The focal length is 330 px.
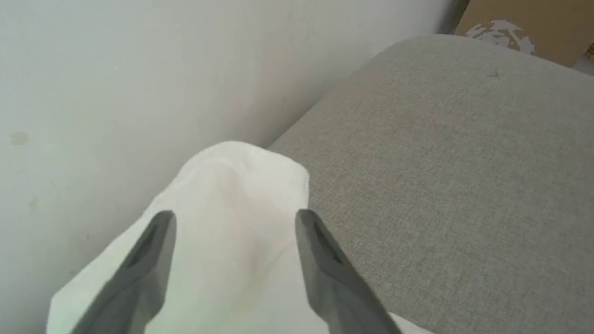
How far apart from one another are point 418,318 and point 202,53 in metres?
0.214

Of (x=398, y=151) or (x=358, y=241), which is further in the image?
(x=398, y=151)

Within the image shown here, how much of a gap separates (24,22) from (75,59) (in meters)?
0.029

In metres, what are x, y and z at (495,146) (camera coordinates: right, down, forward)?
(0.149, -0.015, 0.270)

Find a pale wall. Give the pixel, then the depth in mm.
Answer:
(25, 75), 148 mm

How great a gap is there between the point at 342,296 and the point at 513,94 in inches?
13.14

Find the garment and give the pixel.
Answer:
(244,167)

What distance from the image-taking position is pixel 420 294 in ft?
0.572

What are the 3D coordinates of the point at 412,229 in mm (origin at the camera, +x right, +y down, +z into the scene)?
(68, 37, 206)

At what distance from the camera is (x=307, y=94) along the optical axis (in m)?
0.391

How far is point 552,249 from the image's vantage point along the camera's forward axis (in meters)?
0.201

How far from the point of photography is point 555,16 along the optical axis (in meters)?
0.733

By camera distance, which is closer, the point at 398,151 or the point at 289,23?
the point at 398,151

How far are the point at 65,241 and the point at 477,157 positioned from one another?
0.315 m

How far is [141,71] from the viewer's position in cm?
20.2

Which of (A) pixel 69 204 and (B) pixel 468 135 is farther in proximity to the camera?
(B) pixel 468 135

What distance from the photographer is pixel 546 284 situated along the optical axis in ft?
0.604

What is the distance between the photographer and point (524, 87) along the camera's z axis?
34.6cm

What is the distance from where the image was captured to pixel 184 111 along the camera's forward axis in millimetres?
251
